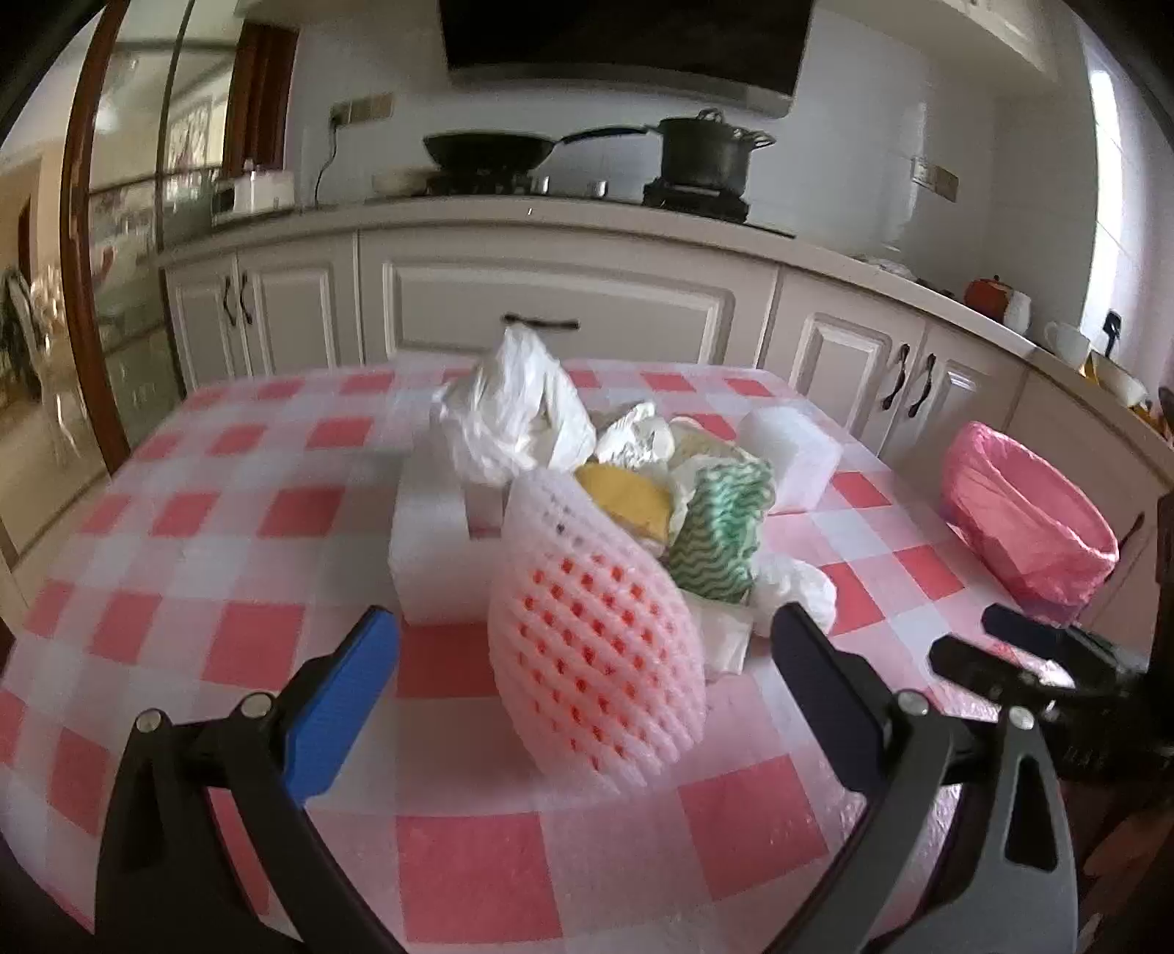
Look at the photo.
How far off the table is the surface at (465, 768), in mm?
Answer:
approximately 0 mm
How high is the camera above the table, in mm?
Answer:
approximately 186 mm
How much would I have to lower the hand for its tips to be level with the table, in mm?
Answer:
approximately 84 mm
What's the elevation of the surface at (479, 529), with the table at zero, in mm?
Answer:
approximately 48 mm
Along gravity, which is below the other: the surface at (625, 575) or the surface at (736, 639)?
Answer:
the surface at (736, 639)
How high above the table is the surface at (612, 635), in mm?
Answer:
approximately 75 mm
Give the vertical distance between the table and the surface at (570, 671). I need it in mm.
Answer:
approximately 68 mm
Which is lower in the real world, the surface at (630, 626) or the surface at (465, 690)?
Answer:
the surface at (465, 690)
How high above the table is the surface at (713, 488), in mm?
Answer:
approximately 73 mm
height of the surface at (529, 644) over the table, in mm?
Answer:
approximately 68 mm
